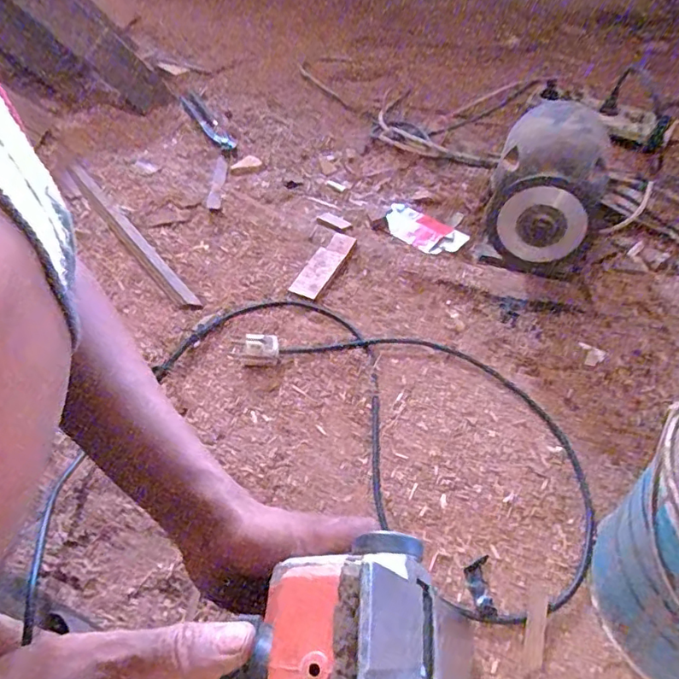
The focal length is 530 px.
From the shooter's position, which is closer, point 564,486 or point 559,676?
point 559,676

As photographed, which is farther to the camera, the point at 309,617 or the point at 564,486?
the point at 564,486

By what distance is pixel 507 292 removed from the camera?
2.387ft

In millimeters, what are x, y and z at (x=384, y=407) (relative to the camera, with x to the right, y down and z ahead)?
(51, 77, 597)

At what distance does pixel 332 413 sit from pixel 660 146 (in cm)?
82.7

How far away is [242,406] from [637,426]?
0.438 metres

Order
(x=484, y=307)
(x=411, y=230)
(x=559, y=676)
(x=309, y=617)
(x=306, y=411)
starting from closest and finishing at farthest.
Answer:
(x=309, y=617), (x=559, y=676), (x=306, y=411), (x=484, y=307), (x=411, y=230)

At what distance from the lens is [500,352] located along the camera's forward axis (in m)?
0.654

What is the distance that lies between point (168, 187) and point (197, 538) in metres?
0.696

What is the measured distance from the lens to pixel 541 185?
58.9 cm

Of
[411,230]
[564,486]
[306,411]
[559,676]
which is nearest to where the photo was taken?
[559,676]

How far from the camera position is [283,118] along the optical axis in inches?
41.52

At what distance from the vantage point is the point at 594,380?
0.629 meters

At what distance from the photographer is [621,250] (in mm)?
789

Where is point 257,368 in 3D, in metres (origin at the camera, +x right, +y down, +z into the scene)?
(-0.096, 0.034, 0.625)

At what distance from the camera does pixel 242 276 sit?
750 millimetres

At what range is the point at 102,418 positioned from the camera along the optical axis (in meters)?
0.332

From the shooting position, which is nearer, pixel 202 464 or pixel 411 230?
pixel 202 464

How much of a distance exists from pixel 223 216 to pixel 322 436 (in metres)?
0.422

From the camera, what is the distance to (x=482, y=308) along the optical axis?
0.703 meters

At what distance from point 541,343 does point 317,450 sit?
0.318m

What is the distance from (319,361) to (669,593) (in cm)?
40.5

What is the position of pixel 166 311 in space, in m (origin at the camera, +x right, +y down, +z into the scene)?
(-0.228, -0.037, 0.706)
